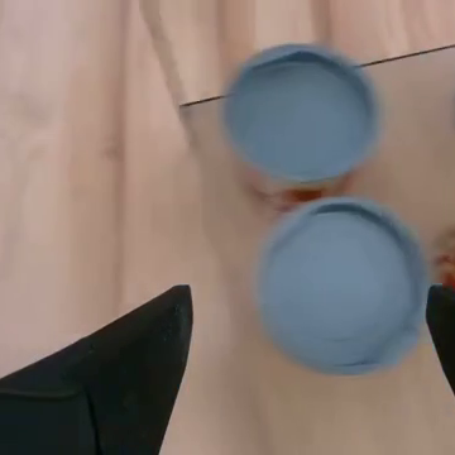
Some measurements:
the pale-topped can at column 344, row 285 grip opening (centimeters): 6.4
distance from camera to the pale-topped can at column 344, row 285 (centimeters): 15.1
